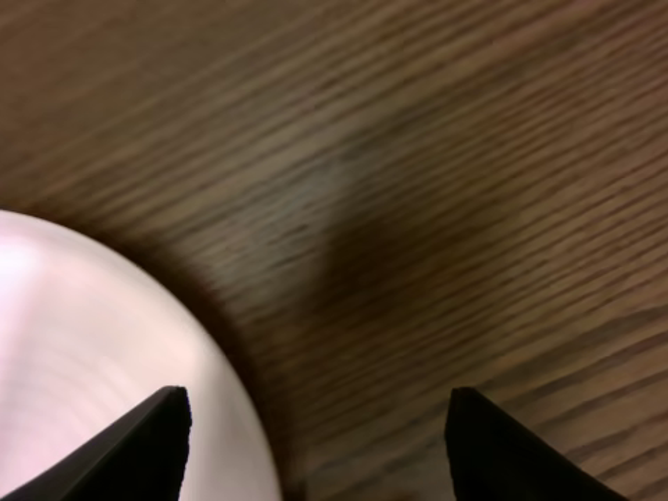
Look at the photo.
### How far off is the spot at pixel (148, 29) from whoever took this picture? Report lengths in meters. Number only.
0.137

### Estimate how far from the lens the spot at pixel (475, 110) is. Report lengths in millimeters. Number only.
136

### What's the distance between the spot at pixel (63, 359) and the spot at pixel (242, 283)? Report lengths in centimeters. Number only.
6.4

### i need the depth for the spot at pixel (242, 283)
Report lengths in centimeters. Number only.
14.0

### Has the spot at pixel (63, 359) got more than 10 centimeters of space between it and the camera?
yes

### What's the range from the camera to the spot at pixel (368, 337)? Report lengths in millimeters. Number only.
140

